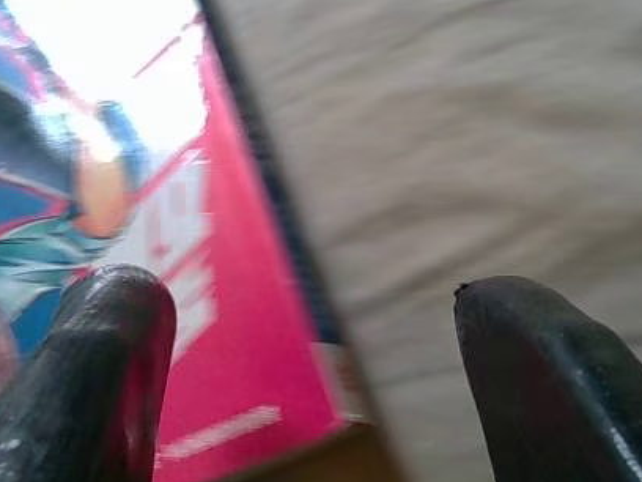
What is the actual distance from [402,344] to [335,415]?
2.0 cm

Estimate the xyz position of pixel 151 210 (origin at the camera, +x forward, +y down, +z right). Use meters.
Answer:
(0.148, -0.007, -0.040)

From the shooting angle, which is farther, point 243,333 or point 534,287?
point 243,333

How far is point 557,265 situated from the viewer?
12.4 cm

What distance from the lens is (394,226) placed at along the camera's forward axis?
0.450 feet

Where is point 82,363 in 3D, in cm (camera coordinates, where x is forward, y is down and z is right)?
(6.7, 1.3, -2.6)

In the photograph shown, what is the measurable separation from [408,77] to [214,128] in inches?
1.87

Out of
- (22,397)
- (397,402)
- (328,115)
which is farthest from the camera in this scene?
(328,115)

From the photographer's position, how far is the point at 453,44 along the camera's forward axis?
0.15m

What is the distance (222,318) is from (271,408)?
0.02 meters

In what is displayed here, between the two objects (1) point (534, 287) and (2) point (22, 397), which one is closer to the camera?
(2) point (22, 397)

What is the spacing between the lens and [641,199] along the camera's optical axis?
12.3 cm

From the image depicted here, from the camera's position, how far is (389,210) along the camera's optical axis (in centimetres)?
13.9

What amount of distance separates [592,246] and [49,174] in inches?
5.10

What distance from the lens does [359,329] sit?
0.433 feet

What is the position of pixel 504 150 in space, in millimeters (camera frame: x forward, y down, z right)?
(135, -19, 39)

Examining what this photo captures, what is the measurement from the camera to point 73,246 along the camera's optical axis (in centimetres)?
15.0

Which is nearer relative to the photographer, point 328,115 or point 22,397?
point 22,397

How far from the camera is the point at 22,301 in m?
0.15

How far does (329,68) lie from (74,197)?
0.07 m

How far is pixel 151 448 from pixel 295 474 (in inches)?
1.82

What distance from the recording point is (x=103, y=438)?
61mm

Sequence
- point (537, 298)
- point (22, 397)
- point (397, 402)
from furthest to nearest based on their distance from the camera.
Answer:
point (397, 402) > point (537, 298) > point (22, 397)
